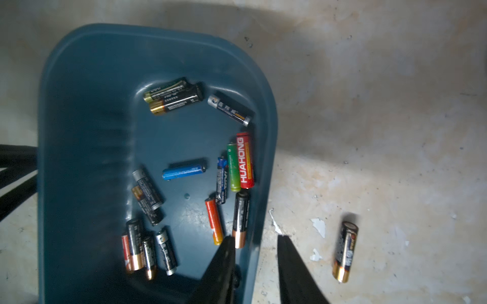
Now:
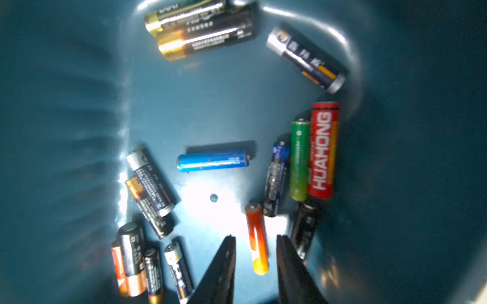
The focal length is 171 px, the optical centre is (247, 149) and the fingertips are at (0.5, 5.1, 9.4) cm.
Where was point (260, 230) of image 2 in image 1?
[215, 213]
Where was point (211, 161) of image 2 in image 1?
[182, 171]
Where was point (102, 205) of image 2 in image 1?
[116, 206]
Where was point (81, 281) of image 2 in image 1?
[100, 260]
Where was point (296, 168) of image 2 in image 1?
[231, 171]
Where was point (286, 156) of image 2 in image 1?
[224, 164]
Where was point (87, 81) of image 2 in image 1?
[111, 131]
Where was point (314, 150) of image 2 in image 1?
[238, 159]
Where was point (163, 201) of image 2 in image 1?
[154, 199]
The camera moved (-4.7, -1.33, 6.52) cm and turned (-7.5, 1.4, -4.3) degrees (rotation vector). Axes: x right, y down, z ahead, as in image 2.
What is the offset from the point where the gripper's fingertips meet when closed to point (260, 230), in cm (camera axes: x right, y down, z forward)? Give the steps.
Match in image 1: (215, 213)
Lens distortion: small
Without the rotation = (215, 213) rotated by (7.5, -1.4, 4.3) degrees = (208, 186)
Parallax in x = 208 - 260 = -52 px
Pixels from centre = 208 - 247 = -39 px
Depth = (focal length × move right - pixels from centre × move ahead) / parallax = (171 × (-4.7) - (-39) × 6.52) / (-52) = (-803.7 - (-254.28)) / (-52) = -549.42 / (-52) = 10.6 cm
Right of the camera ≈ 0.8 cm
Down from the camera ≈ 4.7 cm
Offset = (right, down, depth) - fingertips = (0.8, 4.7, 10.6) - (0.5, 5.1, 9.4) = (0.3, -0.4, 1.2) cm
Between the fingers? maybe
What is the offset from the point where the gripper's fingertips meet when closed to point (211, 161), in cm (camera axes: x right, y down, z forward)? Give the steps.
Match in image 1: (182, 171)
Lens distortion: small
Without the rotation = (182, 171) rotated by (7.5, -1.4, 4.3) degrees = (177, 144)
Parallax in x = 177 - 211 = -34 px
Pixels from centre = 177 - 247 = -70 px
Depth = (focal length × move right - pixels from centre × move ahead) / parallax = (171 × (-4.7) - (-70) × 6.52) / (-34) = (-803.7 - (-456.4)) / (-34) = -347.3 / (-34) = 10.2 cm
Right of the camera = (x - centre x) × depth / focal length = (211 - 247) × 10.2 / 171 = -2.1 cm
Down from the camera = (y - centre y) × depth / focal length = (161 - 149) × 10.2 / 171 = 0.7 cm
Offset = (right, down, depth) - fingertips = (-2.1, 0.7, 10.2) - (0.5, 5.1, 9.4) = (-2.6, -4.4, 0.8) cm
Between the fingers? no
